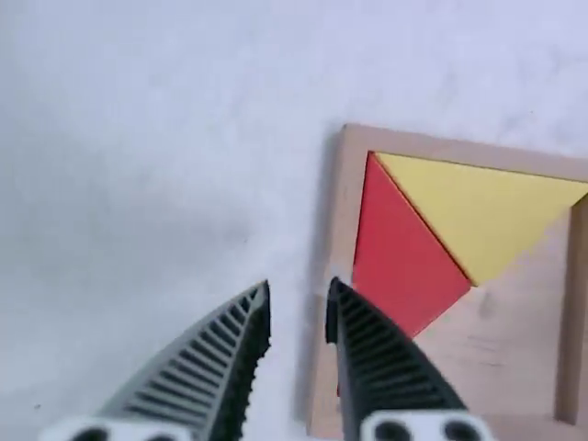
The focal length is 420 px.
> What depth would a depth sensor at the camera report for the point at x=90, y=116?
Around 15.1 centimeters.
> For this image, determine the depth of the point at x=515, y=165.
Around 16.3 centimeters.
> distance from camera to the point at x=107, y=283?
Around 15.1 centimeters.
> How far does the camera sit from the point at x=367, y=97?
Around 16.2 centimeters.
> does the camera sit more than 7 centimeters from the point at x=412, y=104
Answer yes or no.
Yes.
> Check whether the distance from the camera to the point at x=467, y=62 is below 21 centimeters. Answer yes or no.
Yes.
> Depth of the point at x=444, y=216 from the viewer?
Around 15.9 centimeters.
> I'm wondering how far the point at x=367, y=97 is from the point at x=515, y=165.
Around 6.4 centimeters.
